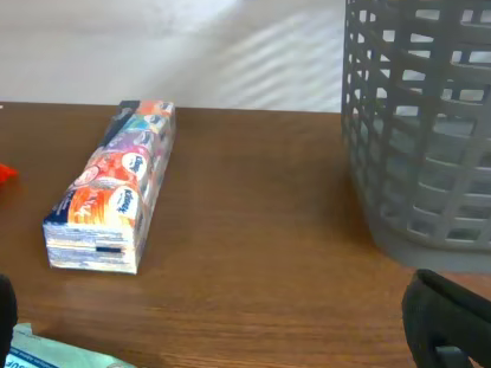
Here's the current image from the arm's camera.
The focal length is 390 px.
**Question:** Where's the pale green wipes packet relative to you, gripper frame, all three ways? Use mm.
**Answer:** left: 107; down: 135; forward: 84

